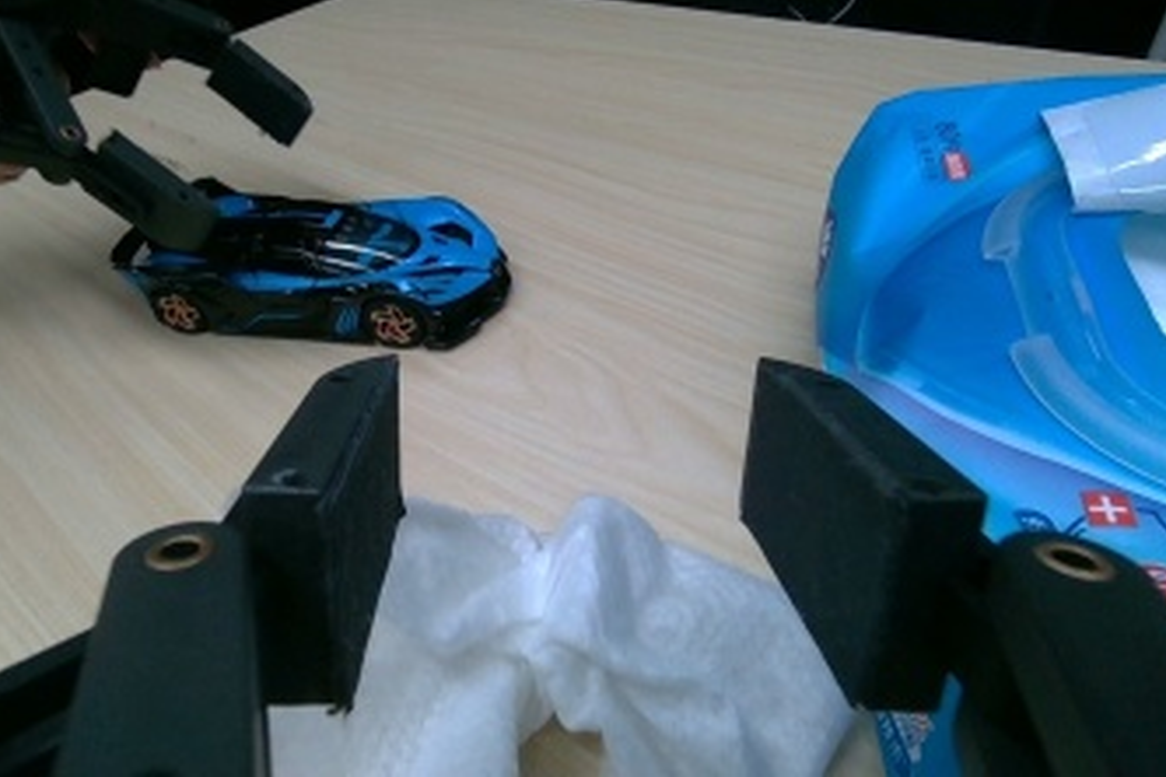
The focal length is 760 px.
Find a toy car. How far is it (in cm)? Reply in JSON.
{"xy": [379, 271], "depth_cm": 27.6}
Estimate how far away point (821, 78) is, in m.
0.41
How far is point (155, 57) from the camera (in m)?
0.29
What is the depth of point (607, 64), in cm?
46.7
